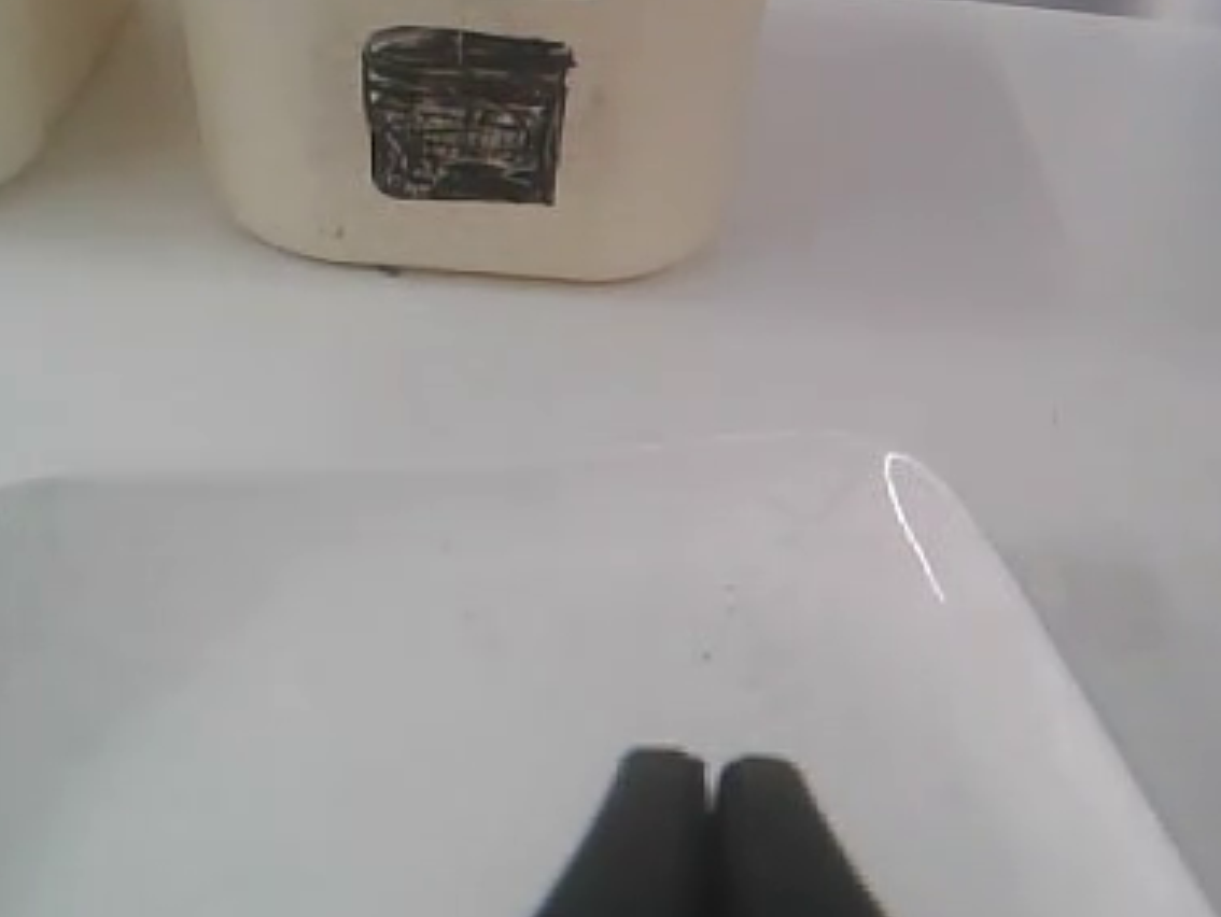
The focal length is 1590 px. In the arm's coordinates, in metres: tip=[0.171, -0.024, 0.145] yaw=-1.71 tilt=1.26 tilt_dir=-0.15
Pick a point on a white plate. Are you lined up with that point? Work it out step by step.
White plate: at (327, 763)
Going straight down, the gripper lands: below the picture
Offset right in the picture ≈ -0.068 m
Offset up in the picture ≈ 0.149 m
Picture right, in the arm's axes = (cos(yaw), sin(yaw)) = (cos(-1.71), sin(-1.71)) = (-0.139, -0.990)
Picture up, in the arm's axes = (-sin(yaw), cos(yaw)) = (0.990, -0.139)
Move = offset right × picture right + offset up × picture up = -0.068 × (-0.139, -0.990) + 0.149 × (0.990, -0.139) = (0.157, 0.047) m
New position = tip + move = (0.171, -0.024) + (0.157, 0.047) = (0.328, 0.023) m
Length of the move = √(0.157² + 0.047²) = 0.164 m
Lined up (within 0.02 m)? 0.164 ≥ 0.02, so no
